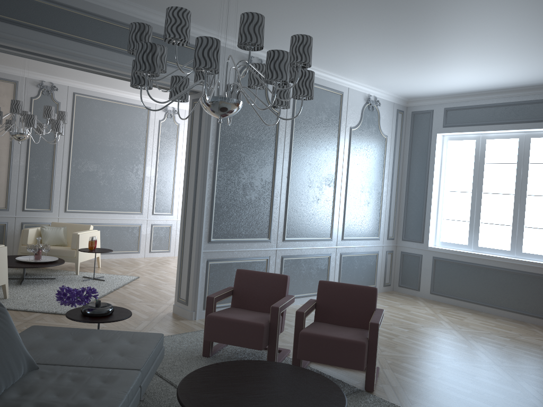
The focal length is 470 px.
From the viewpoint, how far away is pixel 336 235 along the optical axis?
231 inches

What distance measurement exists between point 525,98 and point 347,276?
304cm

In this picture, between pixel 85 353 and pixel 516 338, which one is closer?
pixel 85 353

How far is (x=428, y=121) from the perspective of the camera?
651 centimetres

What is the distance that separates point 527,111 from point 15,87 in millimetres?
6753

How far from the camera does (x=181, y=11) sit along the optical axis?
2.08 m

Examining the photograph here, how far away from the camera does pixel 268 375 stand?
2656 mm

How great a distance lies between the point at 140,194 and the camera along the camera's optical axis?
26.2 feet

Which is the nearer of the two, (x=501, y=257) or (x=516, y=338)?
(x=516, y=338)

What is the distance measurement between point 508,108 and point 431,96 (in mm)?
997

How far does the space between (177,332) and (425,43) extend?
342 cm

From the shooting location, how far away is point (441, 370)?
3639 millimetres

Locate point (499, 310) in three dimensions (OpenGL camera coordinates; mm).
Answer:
(2752, -1390, -5682)

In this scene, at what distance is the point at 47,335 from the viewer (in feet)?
8.81

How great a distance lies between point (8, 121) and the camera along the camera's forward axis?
18.8 ft

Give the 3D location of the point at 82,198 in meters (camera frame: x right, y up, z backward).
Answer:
(-2.95, -0.05, -7.35)

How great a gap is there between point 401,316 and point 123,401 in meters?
3.98

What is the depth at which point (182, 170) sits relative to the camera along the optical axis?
8516mm

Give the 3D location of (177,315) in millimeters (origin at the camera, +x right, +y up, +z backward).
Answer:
(-931, -1185, -4649)

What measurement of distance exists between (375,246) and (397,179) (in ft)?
3.38

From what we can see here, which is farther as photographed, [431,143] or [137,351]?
[431,143]

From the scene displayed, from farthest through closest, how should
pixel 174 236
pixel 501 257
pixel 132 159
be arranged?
pixel 174 236 → pixel 132 159 → pixel 501 257

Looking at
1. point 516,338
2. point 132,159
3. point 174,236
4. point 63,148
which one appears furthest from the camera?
point 174,236
